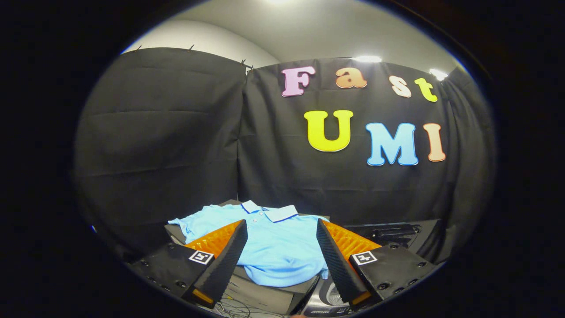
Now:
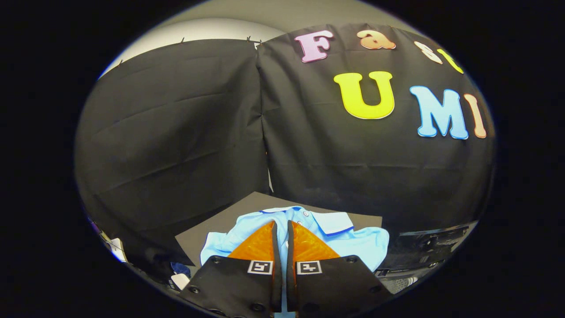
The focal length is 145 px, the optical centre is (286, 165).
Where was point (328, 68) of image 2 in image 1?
[301, 104]
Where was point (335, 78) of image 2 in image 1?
[305, 115]
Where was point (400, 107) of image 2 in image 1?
[355, 142]
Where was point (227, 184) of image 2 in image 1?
[199, 196]
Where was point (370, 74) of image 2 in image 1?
[334, 112]
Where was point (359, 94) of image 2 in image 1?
[321, 130]
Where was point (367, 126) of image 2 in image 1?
[325, 157]
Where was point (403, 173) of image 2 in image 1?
[355, 195]
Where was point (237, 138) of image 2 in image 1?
[214, 156]
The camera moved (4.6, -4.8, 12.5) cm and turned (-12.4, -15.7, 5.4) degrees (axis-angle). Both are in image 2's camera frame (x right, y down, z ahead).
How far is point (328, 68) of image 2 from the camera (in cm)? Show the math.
Match in image 1: (301, 104)
Lens distortion: too large to triangulate
Depth ~ 61.7 cm
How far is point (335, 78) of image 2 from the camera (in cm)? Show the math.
Match in image 1: (305, 115)
Lens distortion: too large to triangulate
Depth ~ 62.5 cm
